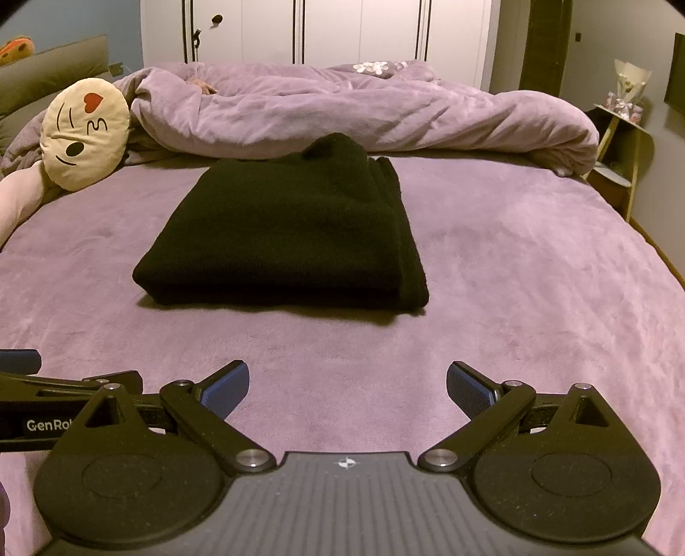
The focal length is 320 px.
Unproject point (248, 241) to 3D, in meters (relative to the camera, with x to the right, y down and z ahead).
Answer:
(-0.089, -0.044, 0.276)

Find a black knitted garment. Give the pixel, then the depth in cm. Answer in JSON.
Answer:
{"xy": [291, 240], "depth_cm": 27.5}

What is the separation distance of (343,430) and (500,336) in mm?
166

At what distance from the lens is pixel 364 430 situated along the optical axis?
20.6cm

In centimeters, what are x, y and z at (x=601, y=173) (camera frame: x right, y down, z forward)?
(167.2, -76.1, 150.2)

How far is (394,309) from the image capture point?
29.3 cm

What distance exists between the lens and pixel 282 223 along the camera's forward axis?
0.936ft

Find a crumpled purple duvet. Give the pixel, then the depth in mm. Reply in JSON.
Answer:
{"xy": [364, 116], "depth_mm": 549}

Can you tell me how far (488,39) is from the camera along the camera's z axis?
145.6 cm

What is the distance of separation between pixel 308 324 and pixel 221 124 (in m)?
0.502

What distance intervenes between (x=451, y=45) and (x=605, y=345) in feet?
6.940

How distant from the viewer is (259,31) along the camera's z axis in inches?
60.17

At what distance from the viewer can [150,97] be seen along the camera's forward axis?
1.744 feet

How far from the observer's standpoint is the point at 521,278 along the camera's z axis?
333mm

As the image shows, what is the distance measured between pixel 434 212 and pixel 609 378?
0.318 meters

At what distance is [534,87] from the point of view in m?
2.518

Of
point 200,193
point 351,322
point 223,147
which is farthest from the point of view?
point 223,147

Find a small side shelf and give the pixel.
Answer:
(621,146)

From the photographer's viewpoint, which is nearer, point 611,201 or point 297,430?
point 297,430

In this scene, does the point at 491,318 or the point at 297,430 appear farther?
the point at 491,318

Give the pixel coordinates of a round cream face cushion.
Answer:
(86, 133)

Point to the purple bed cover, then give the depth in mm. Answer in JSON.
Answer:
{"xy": [514, 274], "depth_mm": 340}
